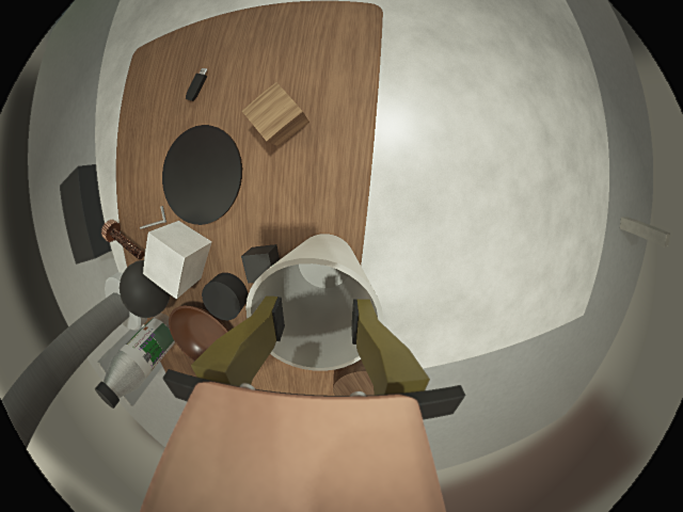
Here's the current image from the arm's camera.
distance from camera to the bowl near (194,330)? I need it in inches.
9.7
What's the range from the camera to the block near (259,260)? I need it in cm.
18.8
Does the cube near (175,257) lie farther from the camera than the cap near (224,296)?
No.
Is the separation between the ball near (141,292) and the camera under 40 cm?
Yes.
